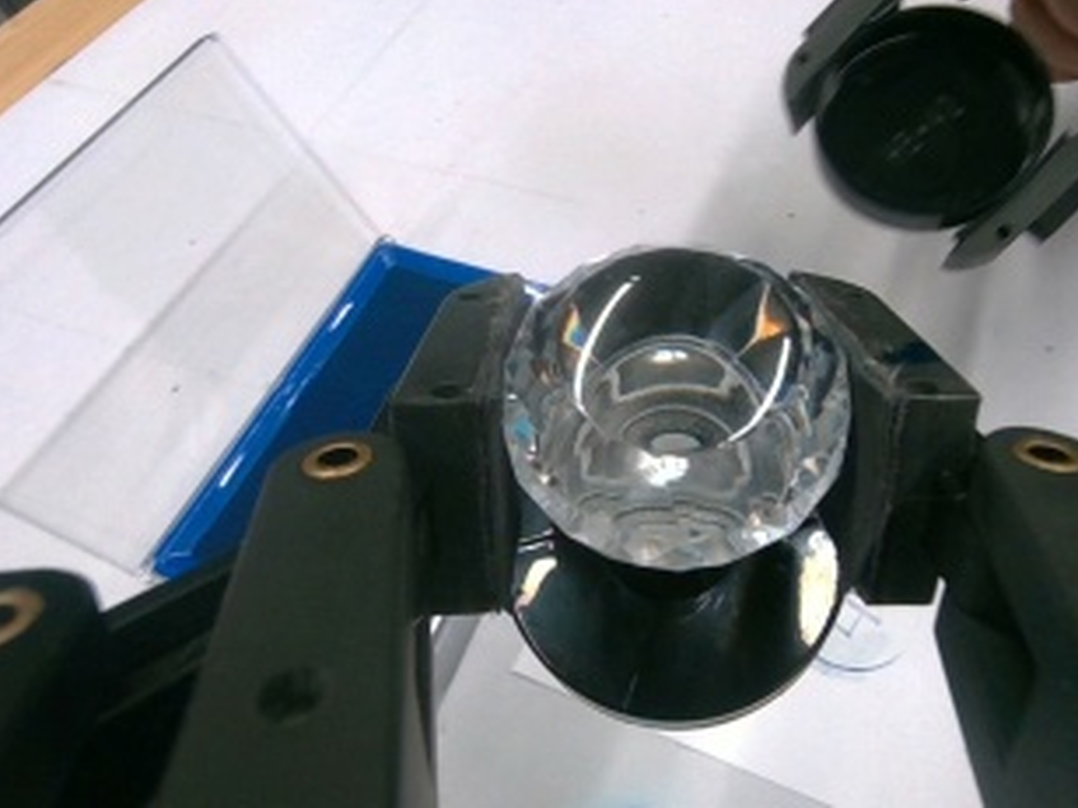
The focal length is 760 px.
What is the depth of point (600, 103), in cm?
33.9
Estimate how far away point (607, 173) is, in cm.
31.5
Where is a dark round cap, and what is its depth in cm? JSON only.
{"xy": [939, 96], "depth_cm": 18.0}
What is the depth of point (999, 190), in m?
0.172
